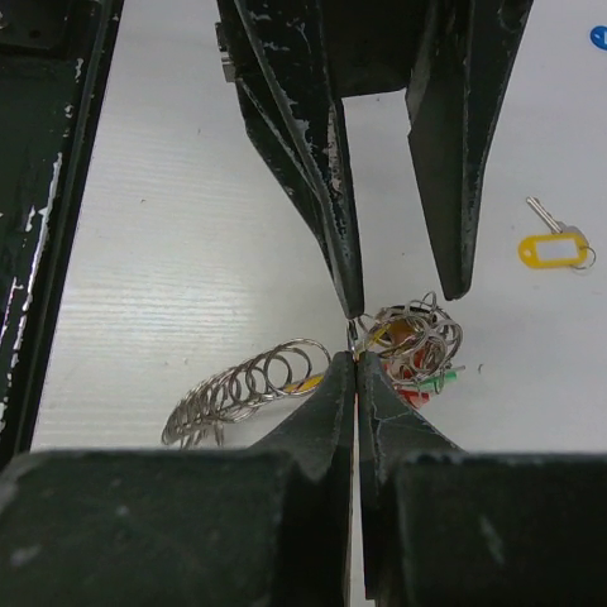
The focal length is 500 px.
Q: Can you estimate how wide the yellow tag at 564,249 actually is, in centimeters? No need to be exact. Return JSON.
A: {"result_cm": 2}
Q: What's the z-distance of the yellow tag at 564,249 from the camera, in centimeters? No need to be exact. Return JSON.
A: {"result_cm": 33}
